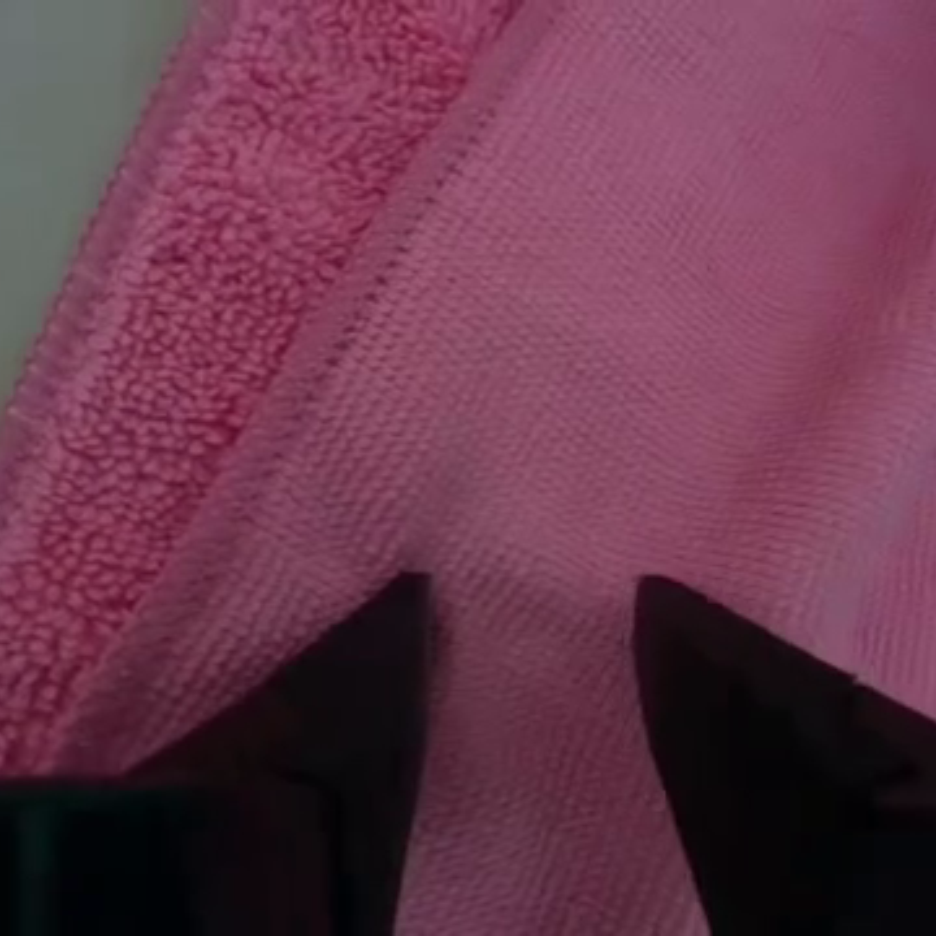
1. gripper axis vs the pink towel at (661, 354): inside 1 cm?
No.
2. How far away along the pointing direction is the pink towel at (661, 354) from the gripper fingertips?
Approx. 1.9 cm.
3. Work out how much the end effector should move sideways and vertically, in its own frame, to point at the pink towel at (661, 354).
Right 1.7 cm, up 3.1 cm.
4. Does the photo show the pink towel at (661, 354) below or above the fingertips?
Above.
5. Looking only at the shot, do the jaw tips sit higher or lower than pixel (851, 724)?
Higher.
